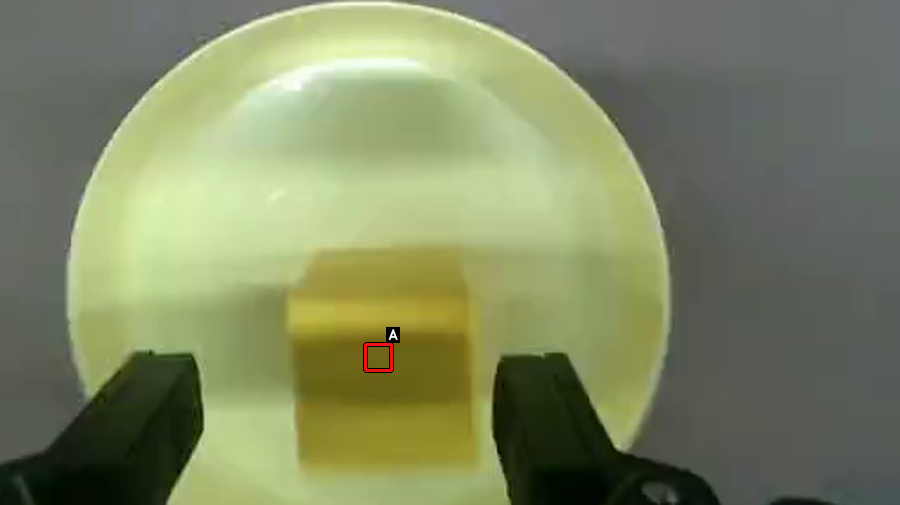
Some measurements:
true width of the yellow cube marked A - 4.7 cm
